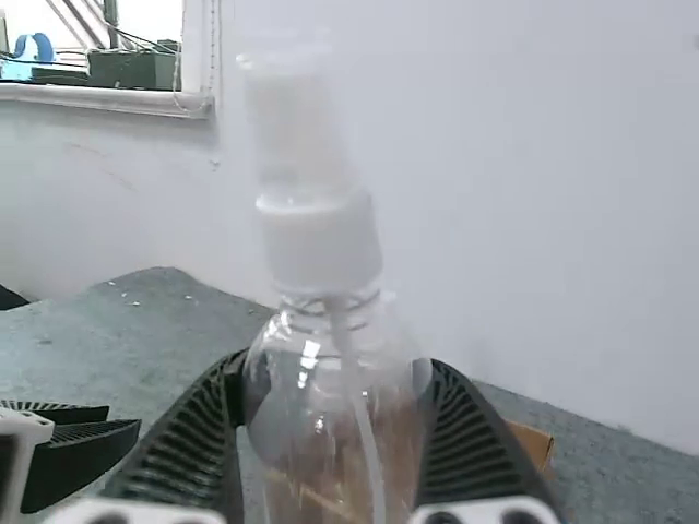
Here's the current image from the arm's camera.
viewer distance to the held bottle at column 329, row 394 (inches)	4.1
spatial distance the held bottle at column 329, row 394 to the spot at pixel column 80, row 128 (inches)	34.8
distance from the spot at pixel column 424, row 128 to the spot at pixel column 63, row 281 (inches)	32.6
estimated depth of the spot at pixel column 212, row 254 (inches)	28.2
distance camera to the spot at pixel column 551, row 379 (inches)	19.1
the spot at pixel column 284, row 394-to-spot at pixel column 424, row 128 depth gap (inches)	15.3
